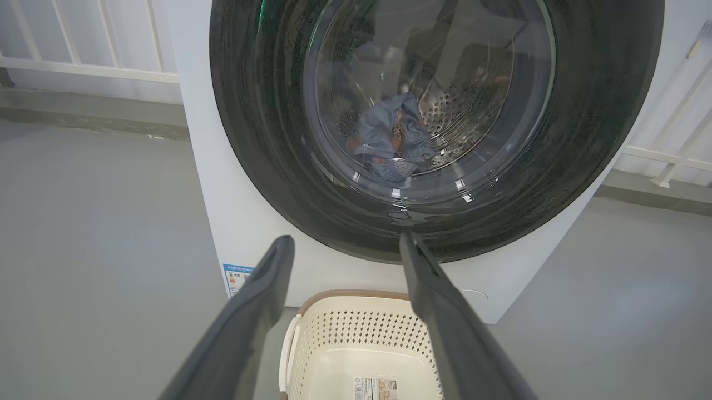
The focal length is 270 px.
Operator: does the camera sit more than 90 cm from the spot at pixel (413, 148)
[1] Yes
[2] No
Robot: [2] No
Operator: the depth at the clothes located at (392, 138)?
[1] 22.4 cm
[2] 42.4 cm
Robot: [2] 42.4 cm
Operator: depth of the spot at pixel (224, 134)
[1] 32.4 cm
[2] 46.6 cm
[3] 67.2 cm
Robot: [1] 32.4 cm
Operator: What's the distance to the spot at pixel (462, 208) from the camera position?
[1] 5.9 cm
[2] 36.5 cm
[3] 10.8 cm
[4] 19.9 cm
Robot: [2] 36.5 cm
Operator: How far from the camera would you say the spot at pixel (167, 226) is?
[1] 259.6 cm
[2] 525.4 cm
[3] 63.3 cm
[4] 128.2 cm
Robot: [3] 63.3 cm
